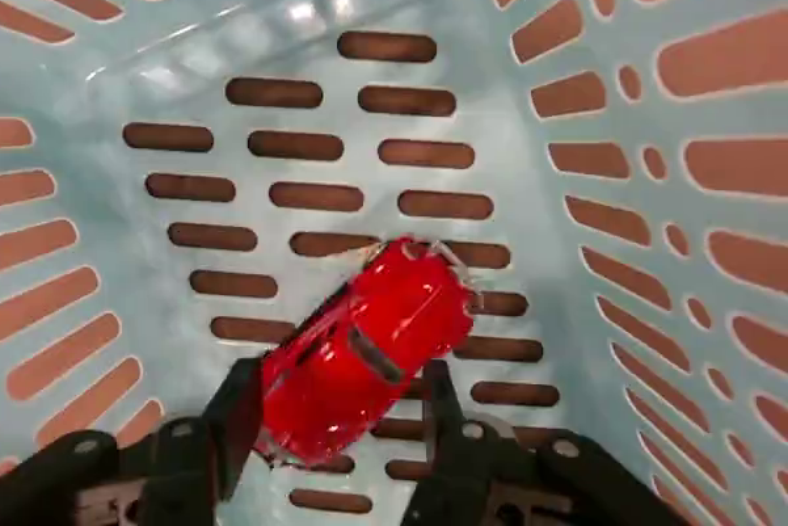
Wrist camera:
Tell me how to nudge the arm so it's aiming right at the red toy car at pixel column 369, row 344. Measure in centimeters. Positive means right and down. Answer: (0.7, -0.6)
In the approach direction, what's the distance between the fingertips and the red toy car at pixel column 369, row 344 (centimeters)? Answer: 1.7
